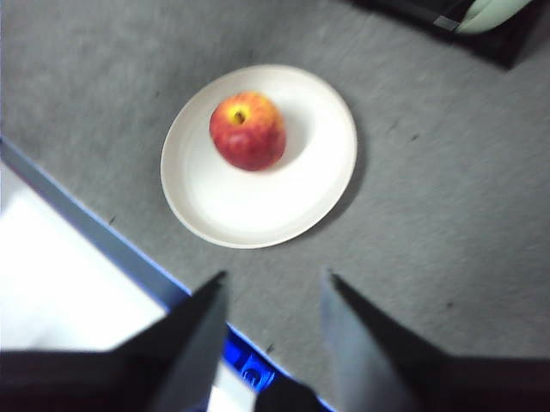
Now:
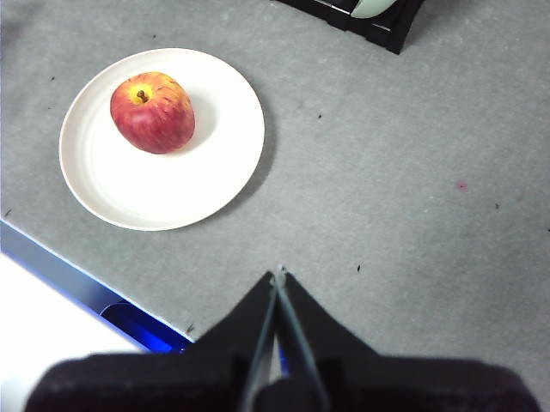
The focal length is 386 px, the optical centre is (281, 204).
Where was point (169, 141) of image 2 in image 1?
[262, 160]
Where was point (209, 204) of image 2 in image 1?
[295, 224]
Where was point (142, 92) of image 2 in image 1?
[239, 113]
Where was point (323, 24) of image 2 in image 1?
[424, 38]
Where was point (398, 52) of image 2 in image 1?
[508, 69]
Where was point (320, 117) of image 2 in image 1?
[414, 138]
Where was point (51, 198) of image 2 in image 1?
[152, 208]
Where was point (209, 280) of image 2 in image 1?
[291, 300]
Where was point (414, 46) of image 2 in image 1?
[527, 62]
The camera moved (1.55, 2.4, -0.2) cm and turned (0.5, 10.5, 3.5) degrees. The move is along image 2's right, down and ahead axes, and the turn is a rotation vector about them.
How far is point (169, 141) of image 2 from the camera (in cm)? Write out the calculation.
In image 1: (262, 160)
Lens distortion: small
Corrected for the turn = (262, 160) rotated by (-0.5, -10.5, -3.5) degrees = (187, 166)
Parallax in y = 166 − 141 = 25 px
Pixels from centre = 166 − 204 = -38 px
Depth = (focal length × move down − pixels from centre × move ahead) ÷ parallax = (386 × 2.4 − (-38) × (-0.2)) ÷ 25 = (926.4 − 7.6) ÷ 25 = 918.8 ÷ 25 = 36.8 cm
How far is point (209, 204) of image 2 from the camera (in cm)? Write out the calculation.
In image 1: (295, 224)
Lens distortion: small
Corrected for the turn = (295, 224) rotated by (-0.5, -10.5, -3.5) degrees = (225, 229)
Parallax in y = 229 − 204 = 25 px
Pixels from centre = 229 − 204 = 25 px
Depth = (focal length × move down − pixels from centre × move ahead) ÷ parallax = (386 × 2.4 − 25 × (-0.2)) ÷ 25 = (926.4 − (-5)) ÷ 25 = 931.4 ÷ 25 = 37.3 cm
